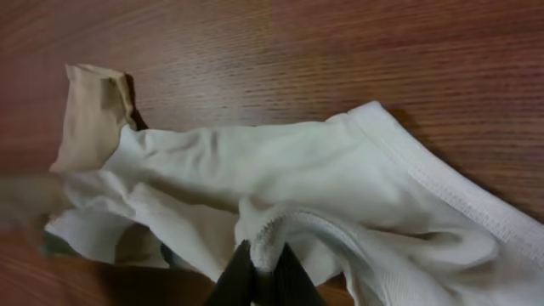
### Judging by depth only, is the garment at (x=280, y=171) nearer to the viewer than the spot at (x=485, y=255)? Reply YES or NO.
NO

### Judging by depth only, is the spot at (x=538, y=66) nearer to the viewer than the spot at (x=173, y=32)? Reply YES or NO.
YES

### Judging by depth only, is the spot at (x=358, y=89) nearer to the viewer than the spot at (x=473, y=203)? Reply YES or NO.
NO

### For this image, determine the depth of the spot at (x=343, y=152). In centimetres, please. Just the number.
14.7

